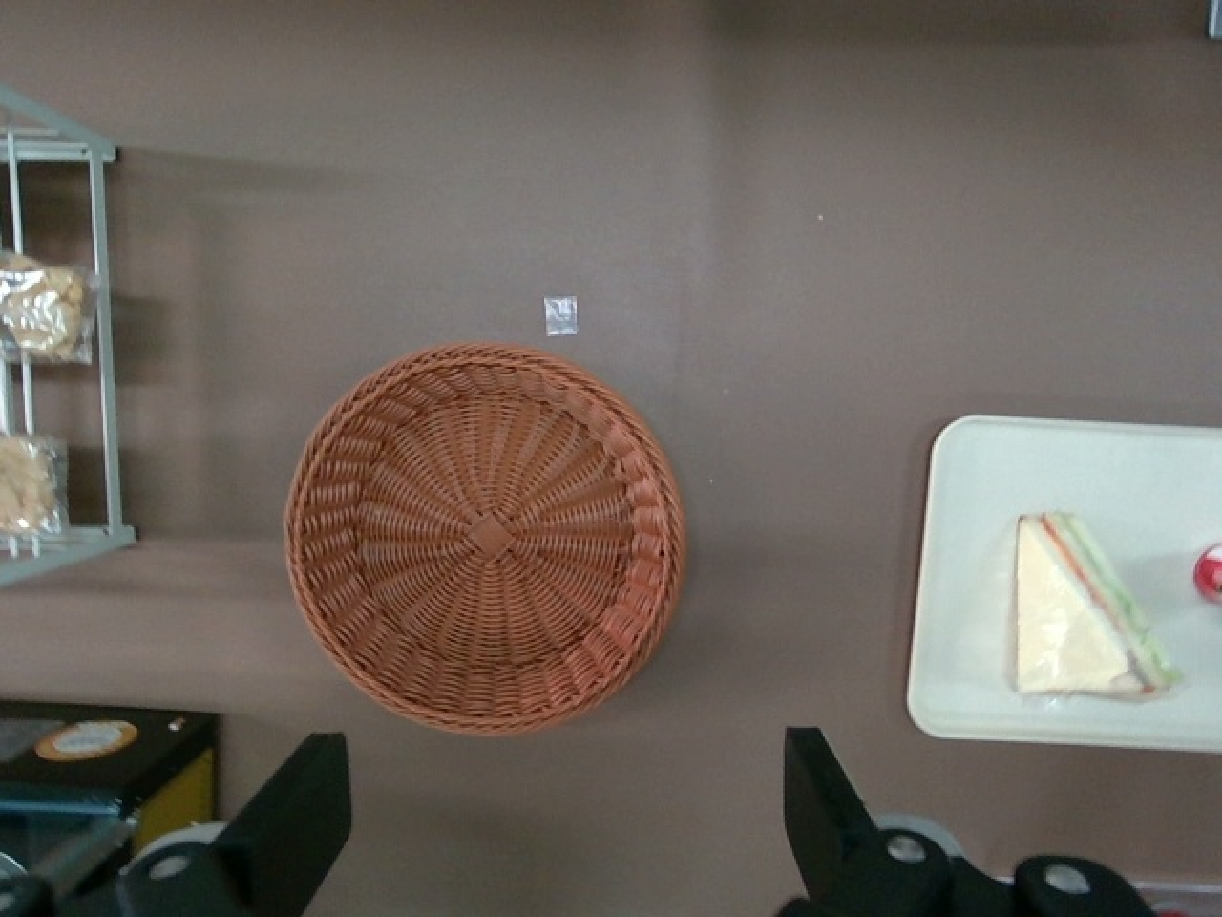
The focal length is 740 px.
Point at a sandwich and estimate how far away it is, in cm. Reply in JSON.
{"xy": [1087, 608], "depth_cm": 59.3}
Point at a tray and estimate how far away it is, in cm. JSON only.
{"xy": [965, 574], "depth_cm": 59.9}
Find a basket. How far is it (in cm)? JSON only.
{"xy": [487, 539], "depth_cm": 58.7}
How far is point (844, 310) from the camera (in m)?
0.582
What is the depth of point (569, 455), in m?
0.581
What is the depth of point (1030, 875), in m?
0.096
